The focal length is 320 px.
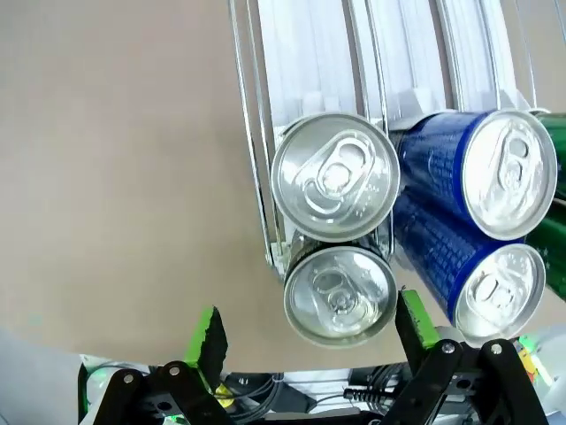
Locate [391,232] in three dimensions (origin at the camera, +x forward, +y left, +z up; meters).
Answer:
(0.223, -0.074, -0.004)

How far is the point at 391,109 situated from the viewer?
0.736 feet

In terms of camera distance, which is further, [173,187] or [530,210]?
[173,187]

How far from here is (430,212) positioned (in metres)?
0.17

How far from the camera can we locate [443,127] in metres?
0.13

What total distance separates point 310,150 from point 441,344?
0.280ft

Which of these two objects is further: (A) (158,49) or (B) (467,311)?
(A) (158,49)

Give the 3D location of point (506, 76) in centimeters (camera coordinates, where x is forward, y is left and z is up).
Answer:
(20.6, -18.6, 12.9)

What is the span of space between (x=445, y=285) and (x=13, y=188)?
1.381ft

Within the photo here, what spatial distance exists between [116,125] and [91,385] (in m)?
0.55

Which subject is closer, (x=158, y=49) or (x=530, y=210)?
(x=530, y=210)

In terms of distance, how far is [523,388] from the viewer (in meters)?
0.07

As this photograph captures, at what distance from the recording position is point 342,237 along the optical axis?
0.12m

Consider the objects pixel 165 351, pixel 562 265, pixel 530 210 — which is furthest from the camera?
pixel 165 351

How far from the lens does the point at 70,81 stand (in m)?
0.23

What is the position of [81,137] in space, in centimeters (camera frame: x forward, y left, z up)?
(25.1, 19.6, 8.5)

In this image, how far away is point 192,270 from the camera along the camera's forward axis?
28.1cm

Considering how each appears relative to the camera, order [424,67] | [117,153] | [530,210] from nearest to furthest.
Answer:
[530,210] < [424,67] < [117,153]

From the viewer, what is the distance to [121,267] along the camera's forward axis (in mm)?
286

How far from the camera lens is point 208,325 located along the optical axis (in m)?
0.13

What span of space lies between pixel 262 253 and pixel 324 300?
0.470 feet

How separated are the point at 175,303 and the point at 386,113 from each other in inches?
9.97

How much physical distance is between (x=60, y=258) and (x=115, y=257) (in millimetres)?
81
